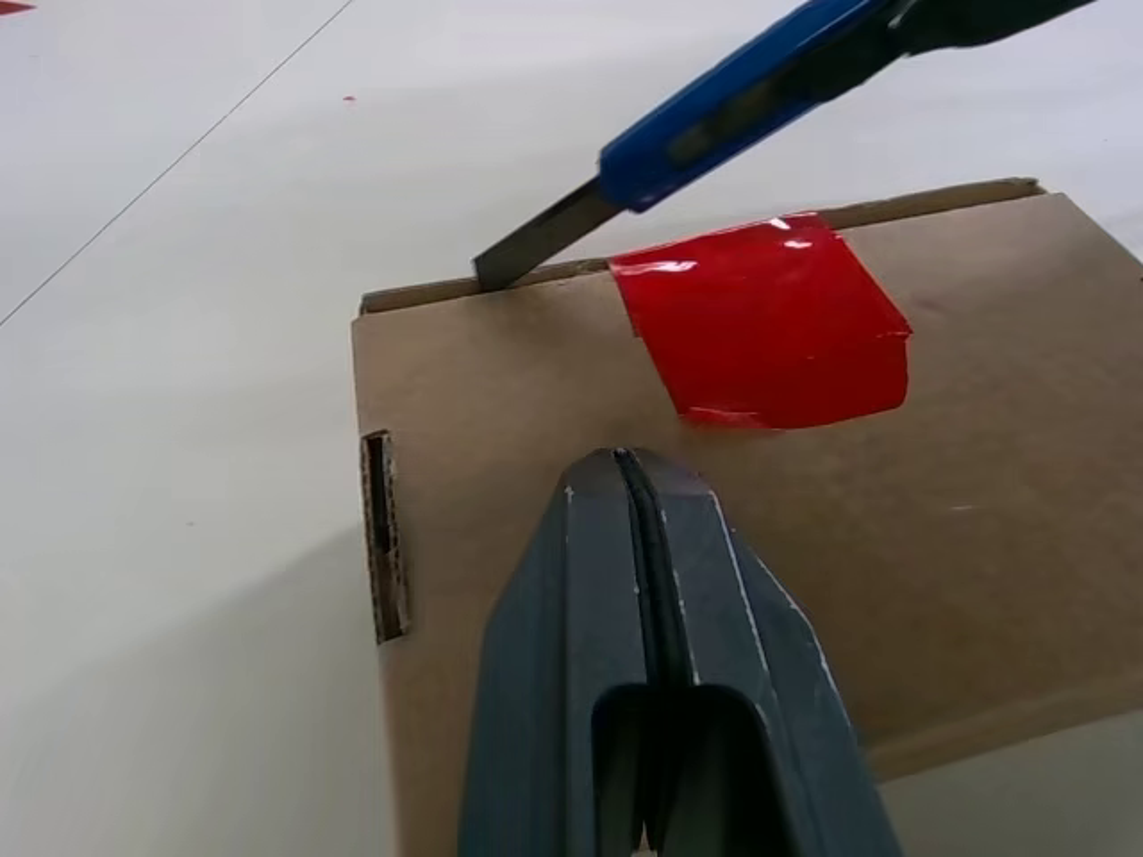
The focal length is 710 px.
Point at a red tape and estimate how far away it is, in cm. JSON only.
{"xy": [763, 322], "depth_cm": 12.6}
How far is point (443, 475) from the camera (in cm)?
11.1
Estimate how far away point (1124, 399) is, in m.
0.113
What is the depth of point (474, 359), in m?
0.125
